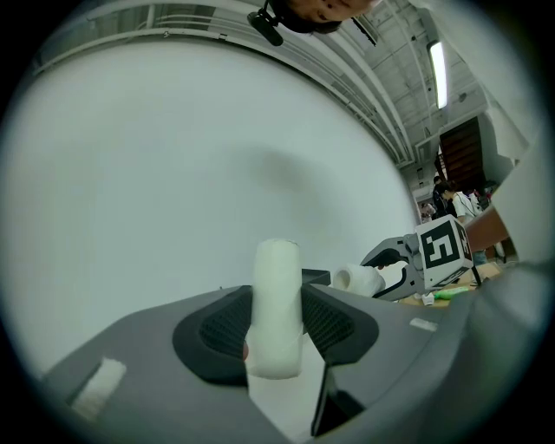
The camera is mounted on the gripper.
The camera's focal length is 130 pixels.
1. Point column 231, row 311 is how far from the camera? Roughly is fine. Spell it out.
seven centimetres
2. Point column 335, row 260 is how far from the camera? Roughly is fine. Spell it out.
thirty-five centimetres
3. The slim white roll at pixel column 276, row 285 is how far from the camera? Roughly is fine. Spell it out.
ten centimetres
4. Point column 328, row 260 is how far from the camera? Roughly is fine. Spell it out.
thirty-four centimetres
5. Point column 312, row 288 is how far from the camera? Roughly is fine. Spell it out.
ten centimetres
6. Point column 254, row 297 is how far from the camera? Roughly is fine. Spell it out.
ten centimetres
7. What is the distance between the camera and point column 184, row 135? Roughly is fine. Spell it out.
twenty-two centimetres
